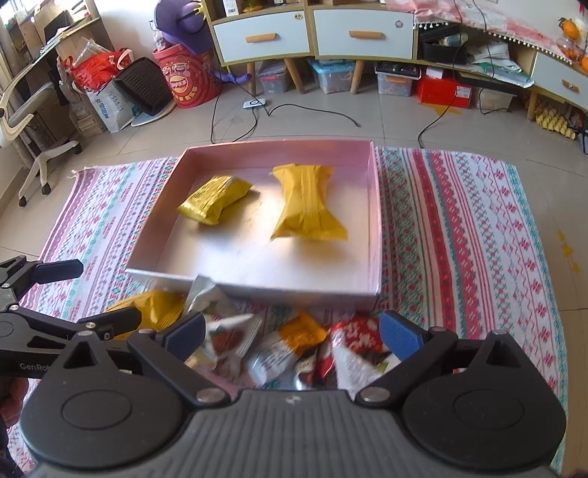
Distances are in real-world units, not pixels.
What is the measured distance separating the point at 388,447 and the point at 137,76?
5.223 feet

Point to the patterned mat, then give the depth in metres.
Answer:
(463, 227), 0.280 metres

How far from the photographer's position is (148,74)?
1.140 meters

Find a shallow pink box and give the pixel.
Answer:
(373, 204)

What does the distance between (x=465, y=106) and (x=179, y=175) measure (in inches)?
45.97

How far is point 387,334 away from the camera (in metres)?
0.120

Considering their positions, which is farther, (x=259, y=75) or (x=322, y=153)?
(x=259, y=75)

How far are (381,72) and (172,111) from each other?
3.344 ft

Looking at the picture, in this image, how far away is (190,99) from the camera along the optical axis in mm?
1174

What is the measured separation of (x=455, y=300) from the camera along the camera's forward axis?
0.235 m

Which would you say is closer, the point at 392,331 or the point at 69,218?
the point at 392,331

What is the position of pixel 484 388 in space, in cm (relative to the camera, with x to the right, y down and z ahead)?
(4.6, 3.5, 4.8)

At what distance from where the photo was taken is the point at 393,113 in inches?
37.59

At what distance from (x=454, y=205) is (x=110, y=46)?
1.848m

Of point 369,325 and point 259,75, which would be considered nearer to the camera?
point 369,325

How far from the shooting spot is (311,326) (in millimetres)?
226

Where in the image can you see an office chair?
(28,118)

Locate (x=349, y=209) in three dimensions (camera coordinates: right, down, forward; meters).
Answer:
(0.063, -0.034, 0.313)

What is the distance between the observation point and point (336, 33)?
814 mm

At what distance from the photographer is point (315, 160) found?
0.349 meters
